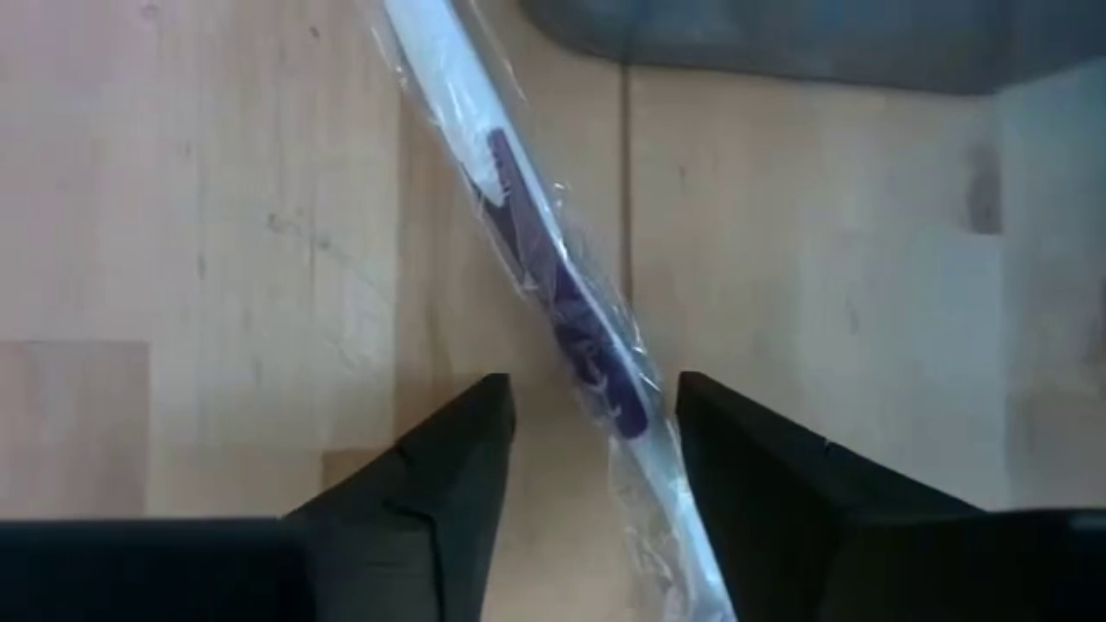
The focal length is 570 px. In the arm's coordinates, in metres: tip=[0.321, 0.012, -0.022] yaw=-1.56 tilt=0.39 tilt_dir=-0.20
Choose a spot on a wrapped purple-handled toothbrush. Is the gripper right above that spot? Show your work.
Wrapped purple-handled toothbrush: at (562, 329)
Where the gripper would land: (605, 403)
Gap right in the picture ≈ -0.011 m
Gap up in the picture ≈ 0.015 m
Picture right, in the arm's axes = (cos(yaw), sin(yaw)) = (cos(-1.56), sin(-1.56)) = (0.011, -1.000)
Picture up, in the arm's axes = (-sin(yaw), cos(yaw)) = (1.000, 0.011)
Move = gap right · picture right + gap up · picture up = -0.011 · (0.011, -1.000) + 0.015 · (1.000, 0.011) = (0.015, 0.011) m
Target = tip + move = (0.321, 0.012) + (0.015, 0.011) = (0.336, 0.023) m
Length of the move = √(0.015² + 0.011²) = 0.019 m
Lined up (within 0.02 m)? 0.019 < 0.02, so yes
